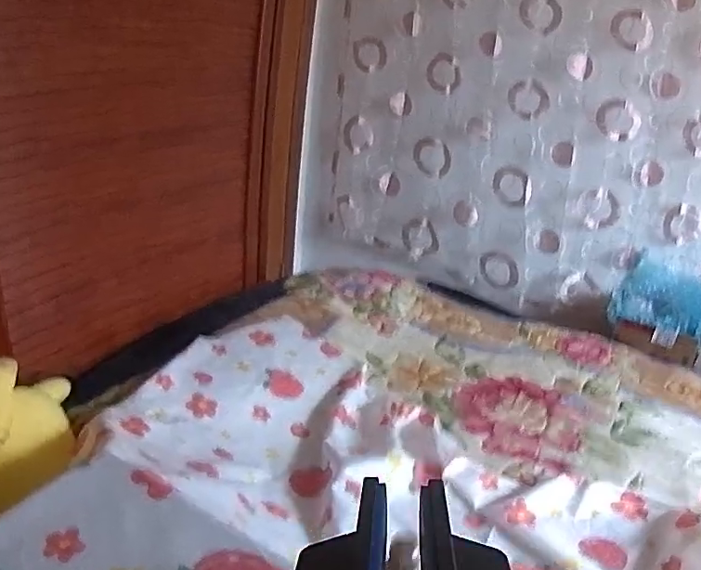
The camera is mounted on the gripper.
The spot at (382, 200) has a depth from the camera of 225.9 centimeters.
Comparing the spot at (298, 388) and the spot at (439, 63), the smaller distance from the camera belongs to the spot at (298, 388).
The spot at (231, 101) appears at a camera distance of 119.9 centimeters.
In this image, the depth of the spot at (158, 173) is roughly 107.6 centimeters.
